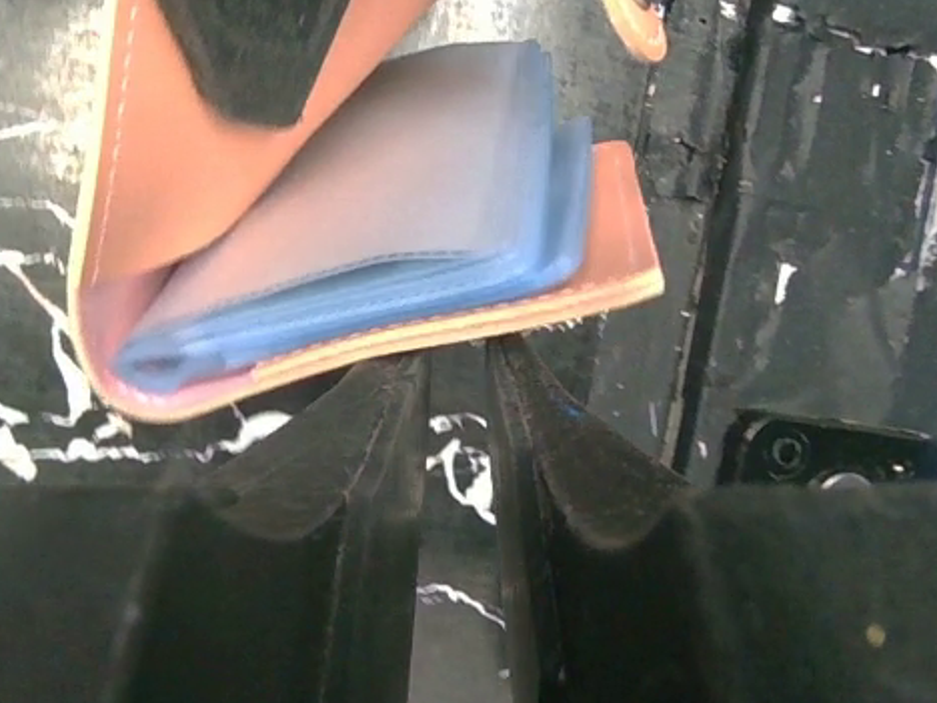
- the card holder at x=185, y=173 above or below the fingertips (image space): above
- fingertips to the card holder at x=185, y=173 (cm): 5
